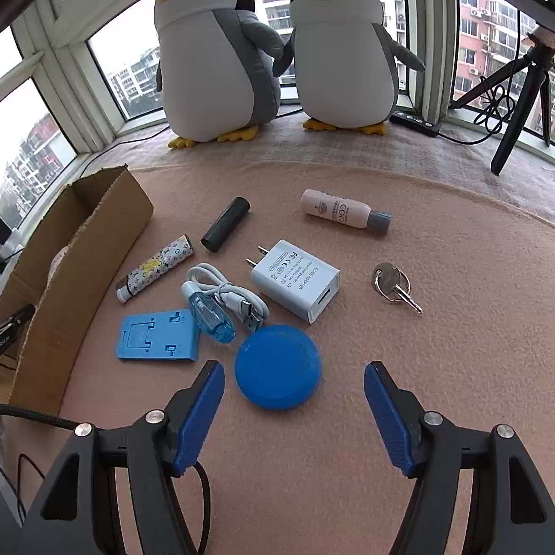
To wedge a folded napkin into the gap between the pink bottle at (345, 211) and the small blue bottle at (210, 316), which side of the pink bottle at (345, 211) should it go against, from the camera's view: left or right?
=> Left
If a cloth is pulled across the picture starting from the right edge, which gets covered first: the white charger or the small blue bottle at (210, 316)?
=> The white charger
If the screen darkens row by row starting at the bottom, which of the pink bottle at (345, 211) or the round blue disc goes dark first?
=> The round blue disc
